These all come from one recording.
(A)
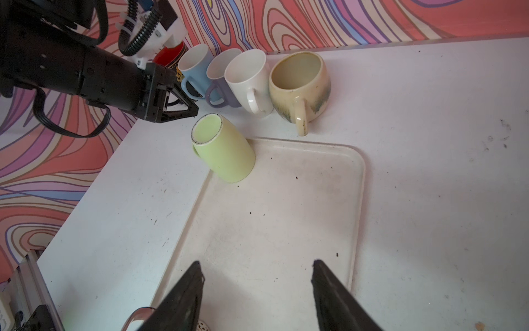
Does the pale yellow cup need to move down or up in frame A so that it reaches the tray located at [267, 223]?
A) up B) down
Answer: B
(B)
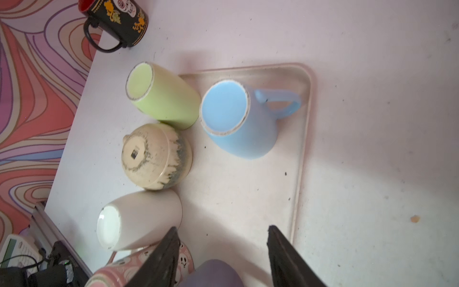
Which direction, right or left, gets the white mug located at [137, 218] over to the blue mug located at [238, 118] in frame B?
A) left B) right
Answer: B
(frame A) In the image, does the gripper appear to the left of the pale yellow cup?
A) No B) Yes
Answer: A
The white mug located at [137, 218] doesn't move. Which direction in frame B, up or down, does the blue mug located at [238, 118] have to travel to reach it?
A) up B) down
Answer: B
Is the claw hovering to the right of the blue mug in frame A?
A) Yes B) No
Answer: A
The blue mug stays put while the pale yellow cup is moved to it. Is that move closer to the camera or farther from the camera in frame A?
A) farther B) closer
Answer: A
